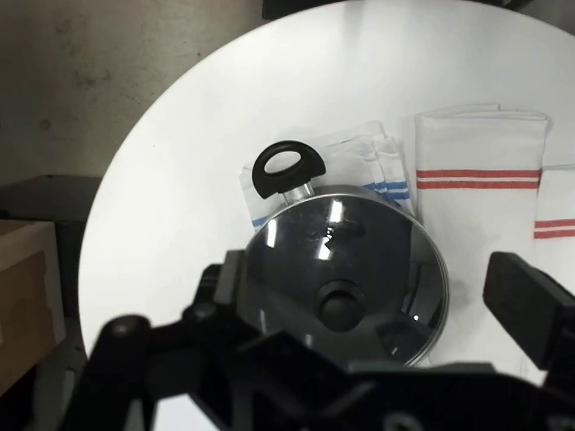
- quick q: point x=424, y=265 under 100 cm from the cam?
A: Yes B: No
- A: Yes
- What's the z-distance of point x=186, y=253 from the camera?
A: 64.8 cm B: 114.6 cm
- A: 64.8 cm
- i need the depth for point x=67, y=334
A: 104.6 cm B: 64.4 cm
- A: 104.6 cm
- I need to know which of point x=470, y=251 and point x=176, y=55 is farther from the camera.
A: point x=176, y=55 B: point x=470, y=251
- A: point x=176, y=55
- Give the depth of point x=99, y=149 relative to the camera.
A: 74.9 cm B: 140.8 cm
- B: 140.8 cm
- Quick one: depth of point x=56, y=80?
A: 283.2 cm B: 32.8 cm C: 67.3 cm D: 138.1 cm
- D: 138.1 cm
- How long would a straight line from point x=56, y=80 to point x=186, y=253 be?
A: 105.2 cm B: 49.6 cm
- A: 105.2 cm
